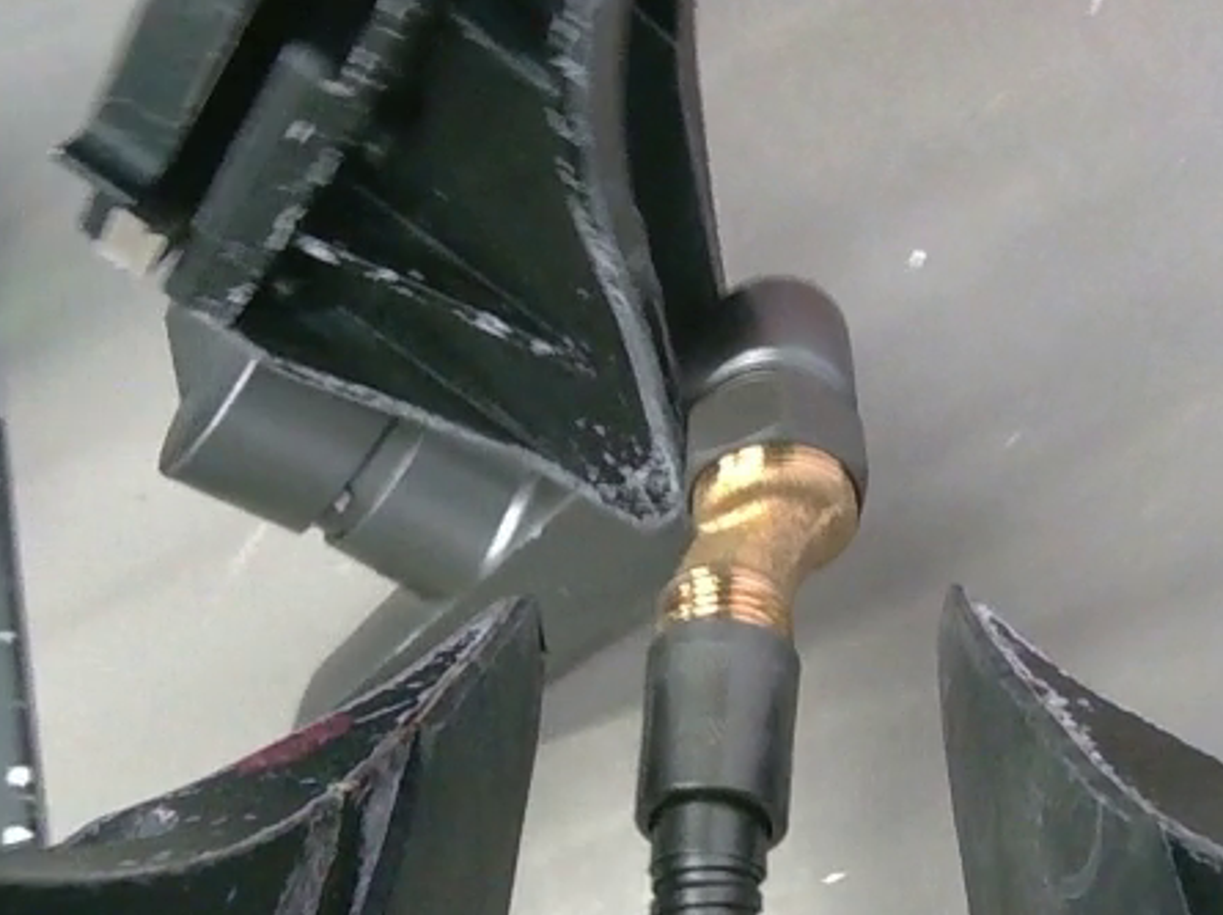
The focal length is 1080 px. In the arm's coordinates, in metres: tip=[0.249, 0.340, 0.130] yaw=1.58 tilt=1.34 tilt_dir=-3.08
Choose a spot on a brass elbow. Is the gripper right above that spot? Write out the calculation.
Brass elbow: at (776, 509)
Where the gripper would land: (748, 630)
Error right in the image ≈ 0.002 m
Error up in the image ≈ 0.021 m
Image right, in the arm's axes = (cos(yaw), sin(yaw)) = (cos(1.58), sin(1.58)) = (-0.009, 1.000)
Image up, in the arm's axes = (-sin(yaw), cos(yaw)) = (-1.000, -0.009)
Move = error right · image right + error up · image up = 0.002 · (-0.009, 1.000) + 0.021 · (-1.000, -0.009) = (-0.021, 0.002) m
Goal = tip + move = (0.249, 0.340) + (-0.021, 0.002) = (0.228, 0.342) m
Distance to move = √((-0.021)² + 0.002²) = 0.021 m
Lined up (within 0.02 m)? 0.021 ≥ 0.02, so no
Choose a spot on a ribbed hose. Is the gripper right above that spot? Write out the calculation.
Ribbed hose: at (707, 842)
Where the gripper would land: (748, 630)
Error right in the image ≈ -0.004 m
Error up in the image ≈ -0.030 m
Image right, in the arm's axes = (cos(yaw), sin(yaw)) = (cos(1.58), sin(1.58)) = (-0.009, 1.000)
Image up, in the arm's axes = (-sin(yaw), cos(yaw)) = (-1.000, -0.009)
Move = error right · image right + error up · image up = -0.004 · (-0.009, 1.000) + (-0.030) · (-1.000, -0.009) = (0.030, -0.004) m
Goal = tip + move = (0.249, 0.340) + (0.030, -0.004) = (0.279, 0.336) m
Distance to move = √(0.030² + (-0.004)²) = 0.030 m
Lined up (within 0.02 m)? 0.030 ≥ 0.02, so no
